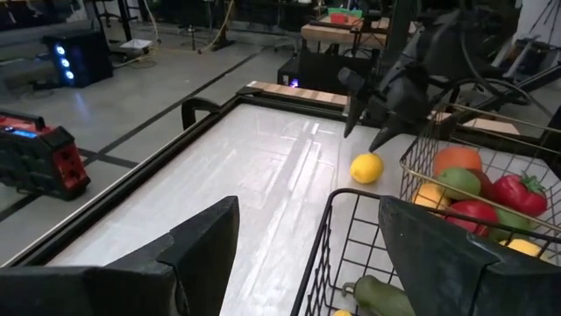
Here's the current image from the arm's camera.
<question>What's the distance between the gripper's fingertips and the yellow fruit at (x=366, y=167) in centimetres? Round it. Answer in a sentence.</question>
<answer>It measures 40 centimetres.</answer>
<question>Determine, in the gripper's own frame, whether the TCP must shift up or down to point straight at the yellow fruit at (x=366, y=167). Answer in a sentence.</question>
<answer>It's down.</answer>
